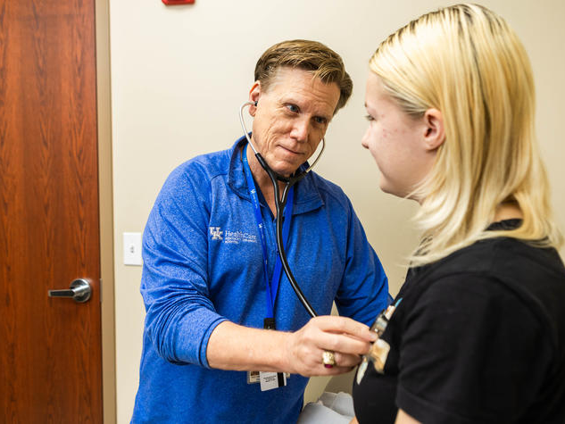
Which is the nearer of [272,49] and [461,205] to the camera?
[461,205]

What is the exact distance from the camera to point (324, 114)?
1152 mm

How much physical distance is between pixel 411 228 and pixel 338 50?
65 centimetres

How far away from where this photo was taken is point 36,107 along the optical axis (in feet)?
5.80

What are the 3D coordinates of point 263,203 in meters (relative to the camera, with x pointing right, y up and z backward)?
(-0.05, 0.02, -1.19)

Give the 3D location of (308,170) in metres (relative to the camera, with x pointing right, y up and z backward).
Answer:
(0.07, 0.11, -1.18)

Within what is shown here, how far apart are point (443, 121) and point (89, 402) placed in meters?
1.76

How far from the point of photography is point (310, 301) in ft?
3.95

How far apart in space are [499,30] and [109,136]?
148 centimetres

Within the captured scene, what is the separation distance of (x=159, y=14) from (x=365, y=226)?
3.55 feet

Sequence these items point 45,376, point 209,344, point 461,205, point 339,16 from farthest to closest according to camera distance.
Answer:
1. point 45,376
2. point 339,16
3. point 209,344
4. point 461,205

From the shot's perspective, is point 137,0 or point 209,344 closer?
point 209,344

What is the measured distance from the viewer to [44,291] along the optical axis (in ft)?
5.92

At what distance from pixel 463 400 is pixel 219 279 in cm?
70

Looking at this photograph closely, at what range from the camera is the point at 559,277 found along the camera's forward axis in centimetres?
55

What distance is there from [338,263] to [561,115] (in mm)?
845

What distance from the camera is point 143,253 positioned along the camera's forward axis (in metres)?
1.09

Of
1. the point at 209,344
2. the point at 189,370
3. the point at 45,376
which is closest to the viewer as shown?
the point at 209,344

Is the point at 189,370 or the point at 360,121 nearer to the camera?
the point at 189,370

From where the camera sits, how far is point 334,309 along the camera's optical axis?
1628 mm

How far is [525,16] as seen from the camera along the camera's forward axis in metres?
1.38

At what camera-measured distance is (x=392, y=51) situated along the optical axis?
0.70 meters

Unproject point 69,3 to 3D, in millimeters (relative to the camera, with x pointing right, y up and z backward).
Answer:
(-795, 779, -1708)
